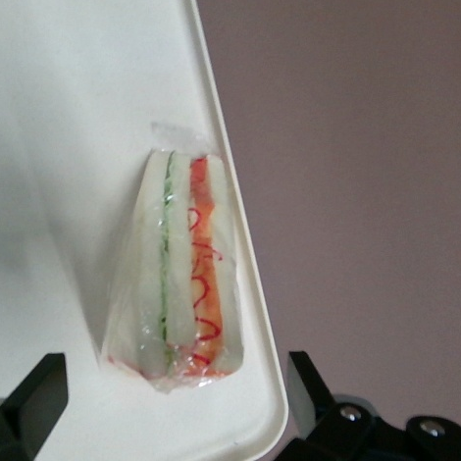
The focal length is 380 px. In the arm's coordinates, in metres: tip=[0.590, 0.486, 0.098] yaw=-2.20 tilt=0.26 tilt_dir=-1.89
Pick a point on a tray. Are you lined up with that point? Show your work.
Tray: at (3, 185)
Spot straight below the gripper: (169, 331)
Gap right in the picture ~ -0.086 m
Gap up in the picture ~ 0.075 m
Picture right, in the arm's axes = (cos(yaw), sin(yaw)) = (cos(-2.20), sin(-2.20)) = (-0.589, -0.808)
Picture up, in the arm's axes = (-sin(yaw), cos(yaw)) = (0.808, -0.589)
Move = gap right * picture right + gap up * picture up = -0.086 * (-0.589, -0.808) + 0.075 * (0.808, -0.589) = (0.111, 0.025) m
Target = tip + move = (0.590, 0.486) + (0.111, 0.025) = (0.701, 0.511) m
Distance to move = sqrt(0.111**2 + 0.025**2) = 0.114 m
Lined up (within 0.02 m)? 0.114 >= 0.02, so no
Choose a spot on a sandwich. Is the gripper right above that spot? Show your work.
Sandwich: at (181, 275)
Spot straight below the gripper: (169, 331)
Gap right in the picture ~ 0.009 m
Gap up in the picture ~ 0.026 m
Picture right, in the arm's axes = (cos(yaw), sin(yaw)) = (cos(-2.20), sin(-2.20)) = (-0.589, -0.808)
Picture up, in the arm's axes = (-sin(yaw), cos(yaw)) = (0.808, -0.589)
Move = gap right * picture right + gap up * picture up = 0.009 * (-0.589, -0.808) + 0.026 * (0.808, -0.589) = (0.016, -0.023) m
Target = tip + move = (0.590, 0.486) + (0.016, -0.023) = (0.606, 0.463) m
Distance to move = sqrt(0.016**2 + (-0.023)**2) = 0.028 m
Lined up (within 0.02 m)? 0.028 >= 0.02, so no
